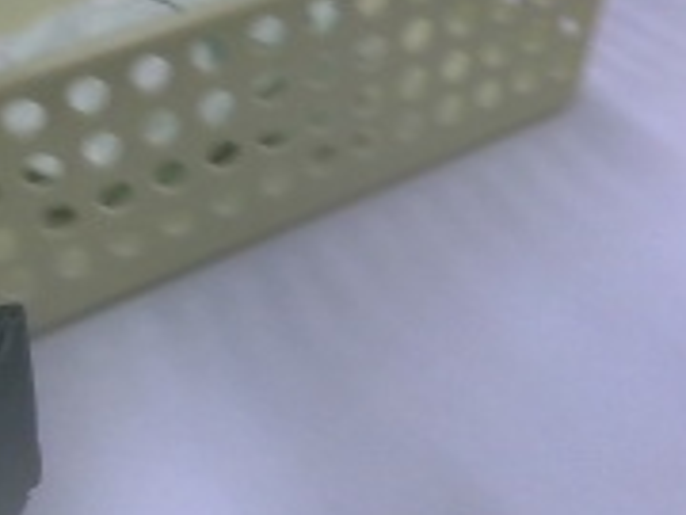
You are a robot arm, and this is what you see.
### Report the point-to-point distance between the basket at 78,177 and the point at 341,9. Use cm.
7.5 cm

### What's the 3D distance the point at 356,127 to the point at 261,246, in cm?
4.6 cm

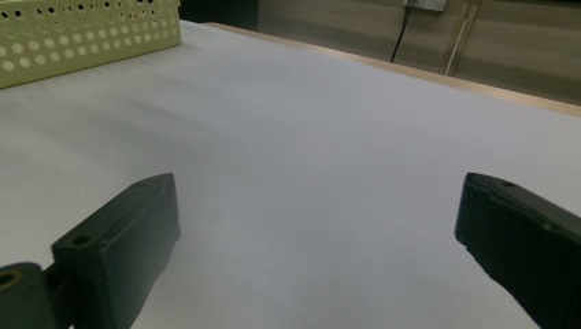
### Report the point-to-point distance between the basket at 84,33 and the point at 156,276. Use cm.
40.3 cm

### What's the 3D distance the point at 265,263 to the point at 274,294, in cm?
1.9 cm

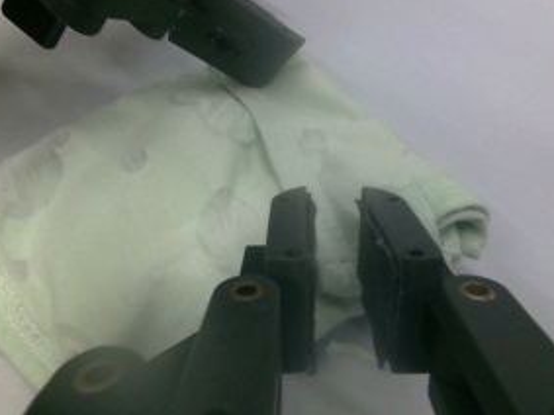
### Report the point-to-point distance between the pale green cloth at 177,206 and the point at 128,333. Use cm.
3.0 cm

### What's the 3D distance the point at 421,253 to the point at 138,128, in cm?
9.2 cm

